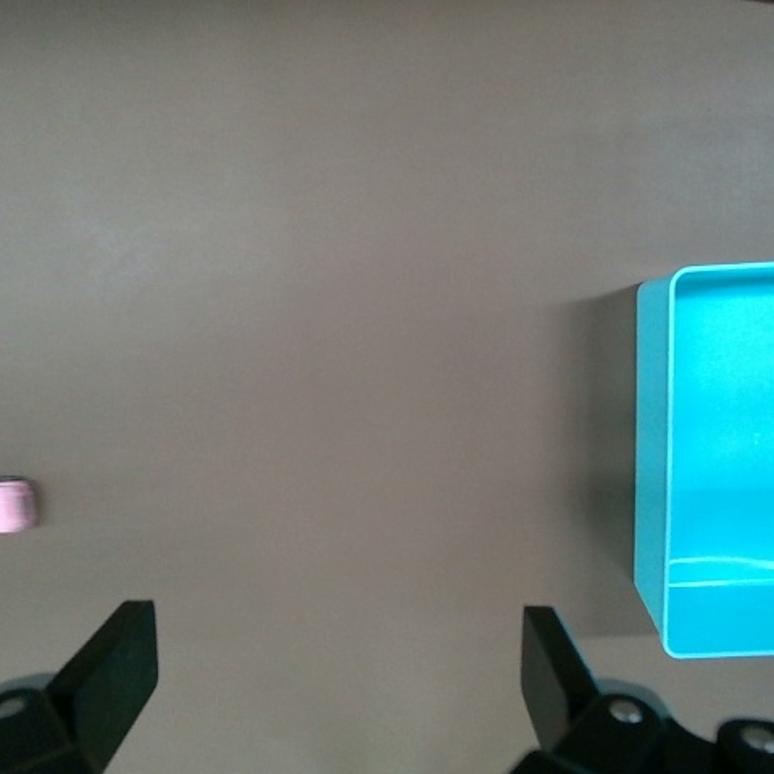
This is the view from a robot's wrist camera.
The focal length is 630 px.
- If the gripper moves 7.8 inches in the direction it points, is it still short of the bin at (650, 452), or not?
- yep
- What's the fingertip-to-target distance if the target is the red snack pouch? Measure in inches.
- red snack pouch not found
